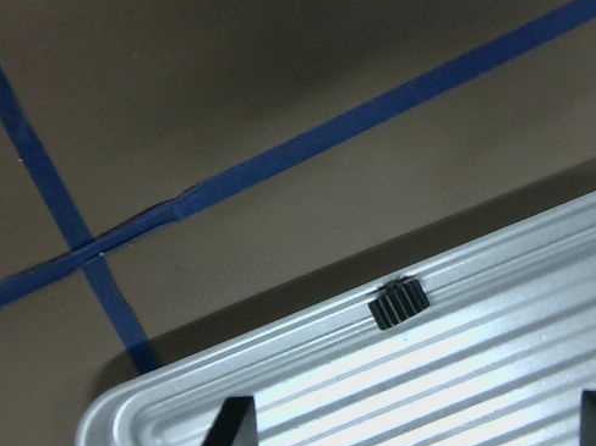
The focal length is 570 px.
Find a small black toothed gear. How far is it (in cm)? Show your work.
Position in the image: (399, 306)
Edge pixels: (372, 313), (423, 288)
Size in the image = √((423 - 372)² + (313 - 288)²) = 57 px
Physical size ≈ 2.2 cm
Distance from the camera = focal length × physical size / size in the image = 570 × 2.2 / 57 = 22.0 cm
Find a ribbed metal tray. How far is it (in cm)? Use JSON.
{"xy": [590, 266], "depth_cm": 22.3}
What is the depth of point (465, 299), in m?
0.223
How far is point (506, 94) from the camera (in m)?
0.220
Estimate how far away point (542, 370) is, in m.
0.226
